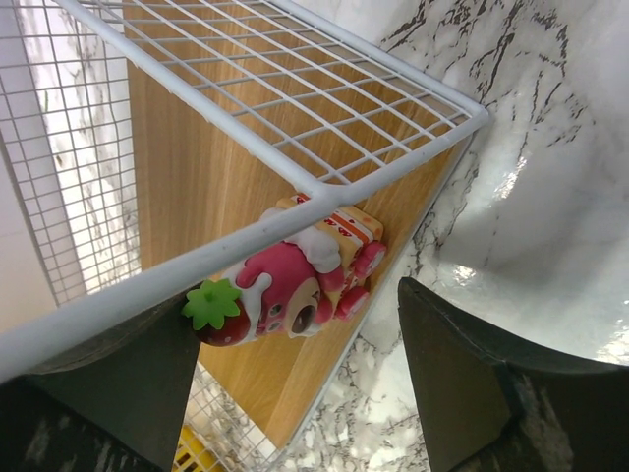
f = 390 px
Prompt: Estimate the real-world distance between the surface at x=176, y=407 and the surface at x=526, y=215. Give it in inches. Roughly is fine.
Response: The distance is about 5 inches.

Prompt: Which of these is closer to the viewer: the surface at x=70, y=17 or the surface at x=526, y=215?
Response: The surface at x=526, y=215 is closest.

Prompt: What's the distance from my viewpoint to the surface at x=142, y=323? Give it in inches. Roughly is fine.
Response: I'd estimate 4 inches.

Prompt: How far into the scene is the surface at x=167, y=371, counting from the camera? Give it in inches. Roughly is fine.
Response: Close to 4 inches.

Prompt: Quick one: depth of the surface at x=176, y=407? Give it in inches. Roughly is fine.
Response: The surface at x=176, y=407 sits about 5 inches away.

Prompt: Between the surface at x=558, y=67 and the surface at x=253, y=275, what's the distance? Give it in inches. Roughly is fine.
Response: Roughly 4 inches in a straight line.

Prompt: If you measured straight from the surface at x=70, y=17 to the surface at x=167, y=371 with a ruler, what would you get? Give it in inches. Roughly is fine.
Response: roughly 11 inches

